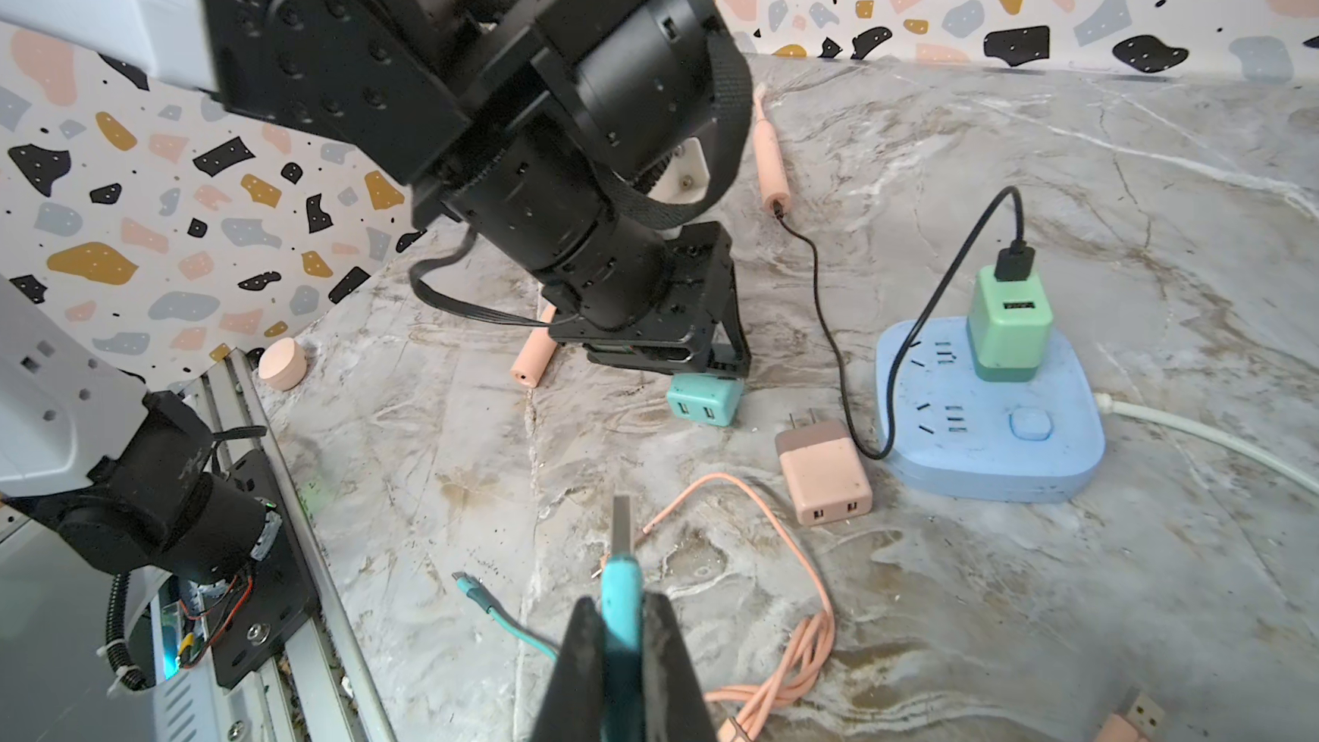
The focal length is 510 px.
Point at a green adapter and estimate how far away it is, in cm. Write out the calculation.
Position in the image: (1010, 314)
Endpoints: (1001, 381), (1015, 279)
Span in the image = √((1015 - 1001)² + (381 - 279)²) = 103 px
Actual span ≈ 5.1 cm
Distance = focal length · actual span / span in the image = 510 · 5.1 / 103 = 25.3 cm
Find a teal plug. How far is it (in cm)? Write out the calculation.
Position in the image: (703, 397)
Endpoints: (667, 391), (737, 404)
Span in the image = √((737 - 667)² + (404 - 391)²) = 71 px
Actual span ≈ 4.4 cm
Distance = focal length · actual span / span in the image = 510 · 4.4 / 71 = 31.6 cm
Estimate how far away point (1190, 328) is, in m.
0.29
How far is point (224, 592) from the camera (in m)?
0.38
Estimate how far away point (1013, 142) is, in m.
0.43
